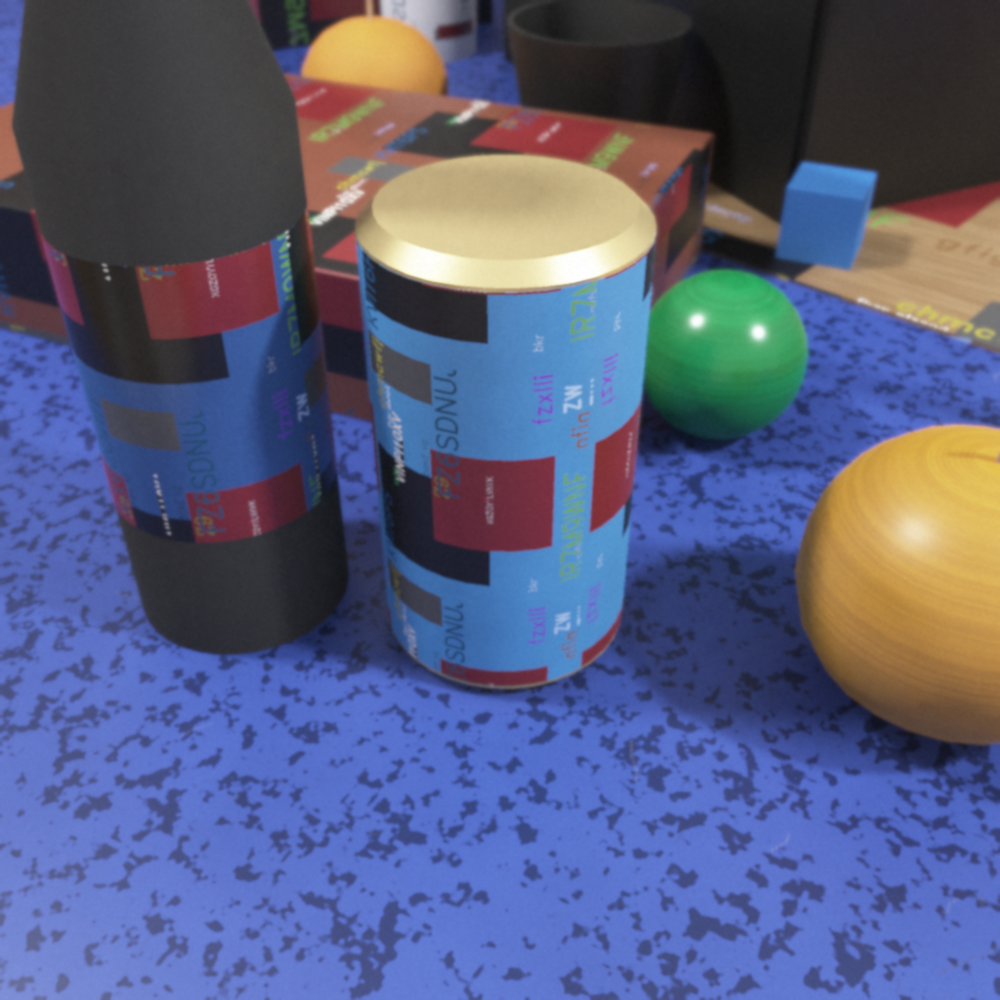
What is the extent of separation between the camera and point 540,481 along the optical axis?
0.802ft

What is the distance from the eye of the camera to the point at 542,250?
219 millimetres

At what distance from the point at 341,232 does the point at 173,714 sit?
183 mm

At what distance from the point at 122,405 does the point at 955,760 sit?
0.716ft

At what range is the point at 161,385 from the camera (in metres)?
0.25

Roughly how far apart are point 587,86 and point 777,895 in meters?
0.38

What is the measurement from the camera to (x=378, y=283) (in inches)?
9.01

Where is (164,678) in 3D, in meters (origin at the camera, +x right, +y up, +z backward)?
(-0.090, -0.048, -0.292)

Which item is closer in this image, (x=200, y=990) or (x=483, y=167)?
(x=200, y=990)

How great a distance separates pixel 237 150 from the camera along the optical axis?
0.22 meters

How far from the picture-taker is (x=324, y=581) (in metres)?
0.30

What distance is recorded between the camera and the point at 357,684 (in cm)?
29.1

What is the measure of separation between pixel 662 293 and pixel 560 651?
0.706ft

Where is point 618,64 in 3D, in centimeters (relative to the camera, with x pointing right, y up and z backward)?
(5.4, 19.7, -49.4)

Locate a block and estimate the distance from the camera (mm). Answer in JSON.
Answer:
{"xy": [825, 215], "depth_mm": 473}

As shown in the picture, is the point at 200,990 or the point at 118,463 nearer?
the point at 200,990

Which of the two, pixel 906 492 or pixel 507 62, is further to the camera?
pixel 507 62

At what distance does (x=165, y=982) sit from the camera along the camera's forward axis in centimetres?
22.5

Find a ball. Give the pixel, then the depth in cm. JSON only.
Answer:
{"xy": [723, 354], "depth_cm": 34.4}
